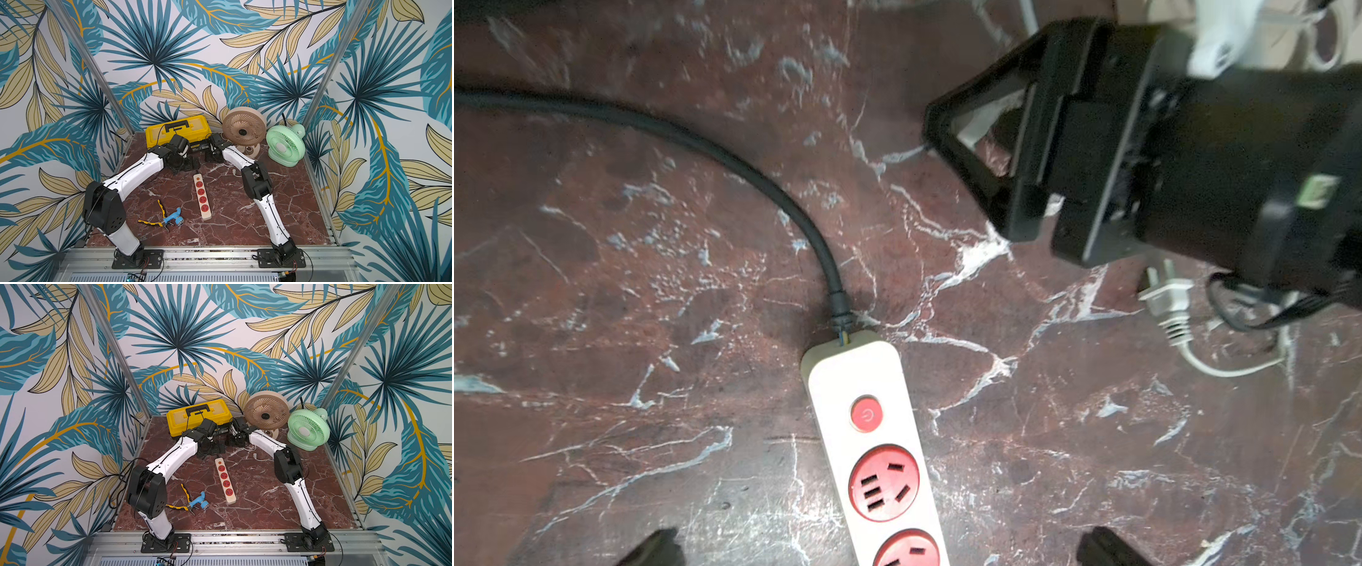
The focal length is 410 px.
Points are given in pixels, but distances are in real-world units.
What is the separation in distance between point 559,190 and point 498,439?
0.330 feet

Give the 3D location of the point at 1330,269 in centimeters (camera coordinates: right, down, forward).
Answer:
(11.2, -0.3, 11.8)

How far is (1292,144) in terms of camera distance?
119mm

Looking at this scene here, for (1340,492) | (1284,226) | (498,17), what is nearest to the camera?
(1284,226)

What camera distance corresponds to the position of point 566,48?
0.164m

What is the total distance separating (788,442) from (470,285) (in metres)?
0.144

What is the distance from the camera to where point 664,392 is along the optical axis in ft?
0.582

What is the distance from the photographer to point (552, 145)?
16.0 cm

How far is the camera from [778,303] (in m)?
0.192

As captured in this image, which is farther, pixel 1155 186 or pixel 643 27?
pixel 643 27

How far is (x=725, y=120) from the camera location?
0.611 feet

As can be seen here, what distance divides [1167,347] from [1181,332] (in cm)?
1.3

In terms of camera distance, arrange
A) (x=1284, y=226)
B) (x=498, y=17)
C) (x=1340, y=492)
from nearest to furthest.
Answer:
(x=1284, y=226) → (x=498, y=17) → (x=1340, y=492)

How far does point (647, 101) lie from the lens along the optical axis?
6.91 inches

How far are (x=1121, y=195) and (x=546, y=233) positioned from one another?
217 mm

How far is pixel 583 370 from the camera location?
0.166 meters

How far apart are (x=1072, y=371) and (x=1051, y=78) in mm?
164

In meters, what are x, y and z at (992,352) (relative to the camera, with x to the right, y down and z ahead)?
(0.047, 0.037, 0.237)

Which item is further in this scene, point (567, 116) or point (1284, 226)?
point (567, 116)

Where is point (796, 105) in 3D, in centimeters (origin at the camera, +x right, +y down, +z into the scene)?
(-5.3, -7.8, 19.6)

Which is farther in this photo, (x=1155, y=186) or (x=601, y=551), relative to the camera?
(x=601, y=551)

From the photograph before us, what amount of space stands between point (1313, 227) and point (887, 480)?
17.4 cm

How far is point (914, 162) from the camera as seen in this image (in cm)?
21.5
